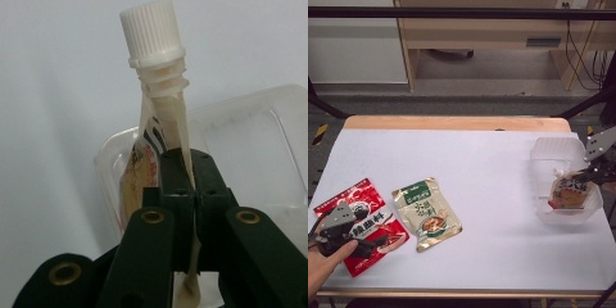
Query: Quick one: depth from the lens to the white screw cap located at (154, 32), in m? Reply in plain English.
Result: From where the picture was taken, the white screw cap located at (154, 32) is about 0.086 metres away.
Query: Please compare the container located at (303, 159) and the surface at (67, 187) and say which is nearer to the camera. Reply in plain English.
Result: In the comparison between the container located at (303, 159) and the surface at (67, 187), the closer to the camera is the surface at (67, 187).
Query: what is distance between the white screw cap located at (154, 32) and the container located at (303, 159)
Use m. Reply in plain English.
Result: Measured point to point, the white screw cap located at (154, 32) and the container located at (303, 159) are 0.288 metres apart.
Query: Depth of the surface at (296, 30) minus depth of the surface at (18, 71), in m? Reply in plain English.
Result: The difference in camera distance, the surface at (296, 30) minus the surface at (18, 71), is 0.075 metres.
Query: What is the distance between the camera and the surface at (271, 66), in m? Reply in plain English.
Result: Seen from the camera, the surface at (271, 66) lies at a depth of 0.336 metres.
